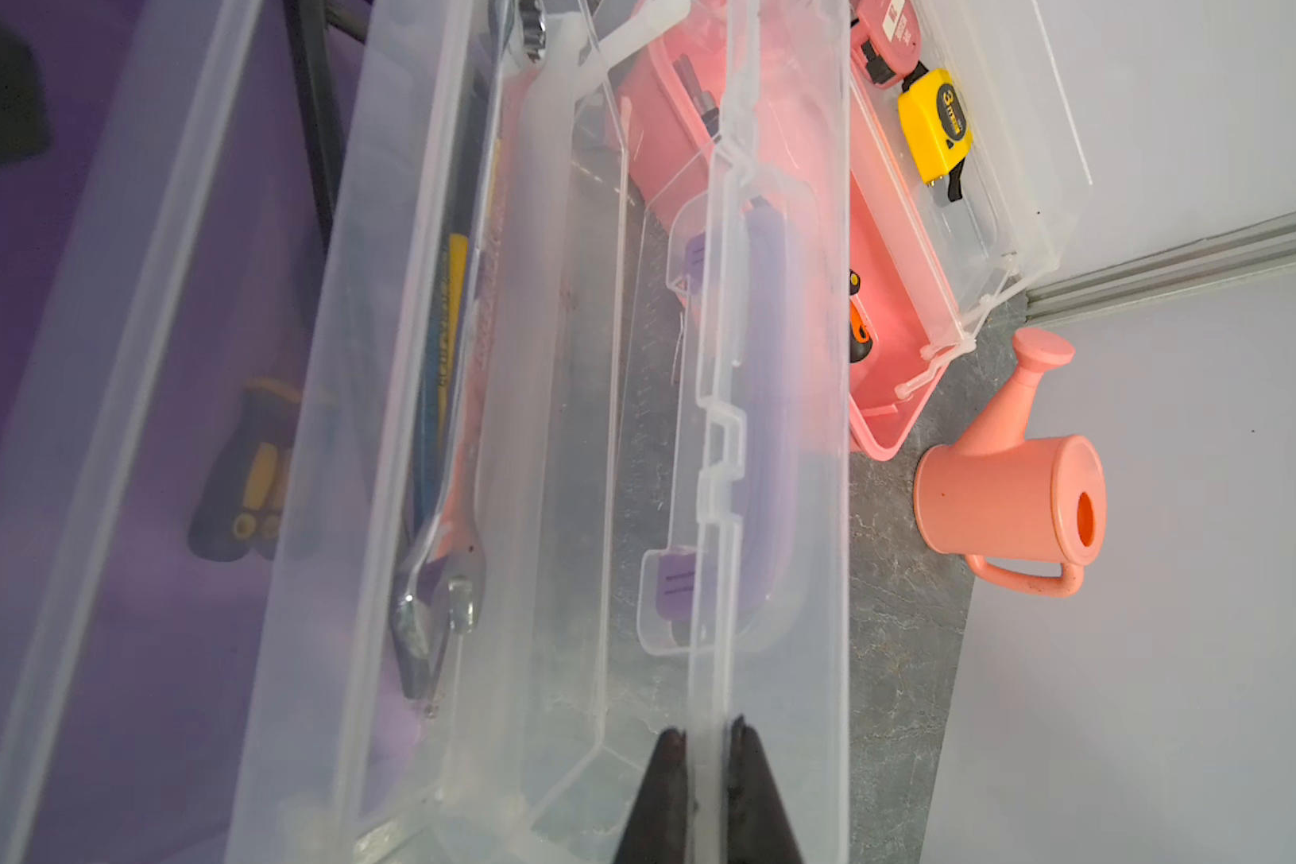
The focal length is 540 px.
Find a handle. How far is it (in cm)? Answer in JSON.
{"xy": [1062, 584], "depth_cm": 43.0}
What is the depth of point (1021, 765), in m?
0.49
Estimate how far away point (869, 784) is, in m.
0.44
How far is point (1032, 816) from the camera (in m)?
0.47
